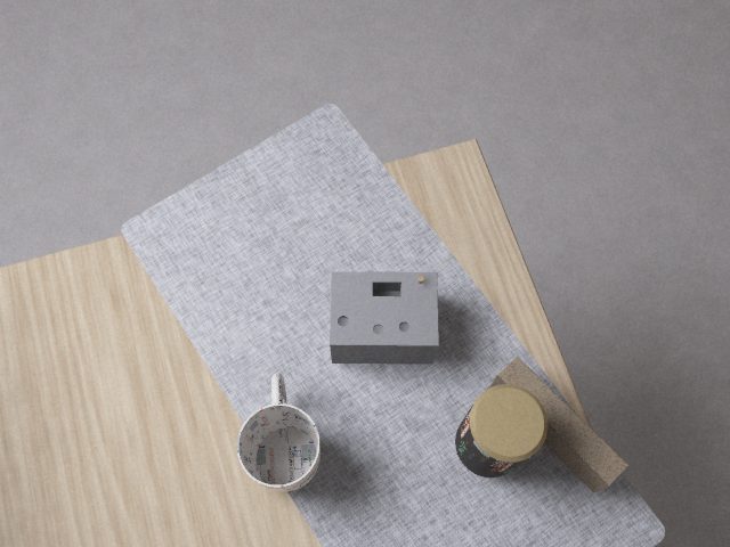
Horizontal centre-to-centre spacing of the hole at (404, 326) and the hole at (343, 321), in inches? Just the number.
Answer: 2.3
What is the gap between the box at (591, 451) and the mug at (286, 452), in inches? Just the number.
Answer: 6.9
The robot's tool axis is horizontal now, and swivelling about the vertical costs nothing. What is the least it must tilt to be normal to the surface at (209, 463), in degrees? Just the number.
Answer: 90
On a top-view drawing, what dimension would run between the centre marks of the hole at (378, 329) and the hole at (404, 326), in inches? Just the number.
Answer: 1.0
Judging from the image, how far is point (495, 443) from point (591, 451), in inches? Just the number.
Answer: 4.5
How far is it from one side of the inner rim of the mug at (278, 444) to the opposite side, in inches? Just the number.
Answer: 2.7
